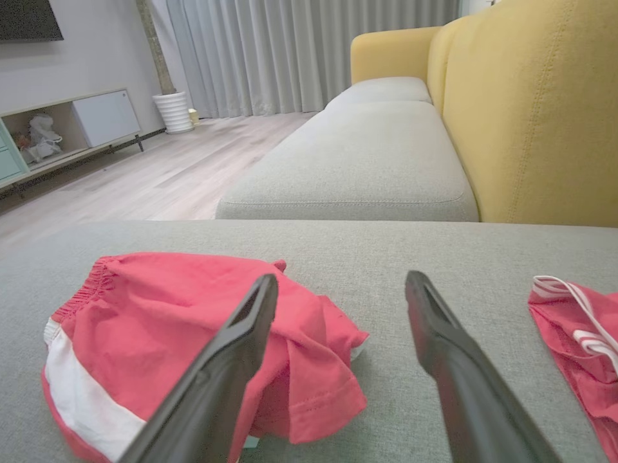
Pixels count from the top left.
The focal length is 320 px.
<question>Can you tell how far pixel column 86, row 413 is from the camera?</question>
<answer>20.7 cm</answer>
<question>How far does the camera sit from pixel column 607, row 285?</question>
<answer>26.9 cm</answer>
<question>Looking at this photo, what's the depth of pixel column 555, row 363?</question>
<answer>20.8 cm</answer>
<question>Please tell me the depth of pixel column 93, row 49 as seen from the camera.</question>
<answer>283.2 cm</answer>
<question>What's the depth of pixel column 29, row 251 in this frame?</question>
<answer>53.1 cm</answer>
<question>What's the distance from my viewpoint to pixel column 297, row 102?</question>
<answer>384.2 cm</answer>
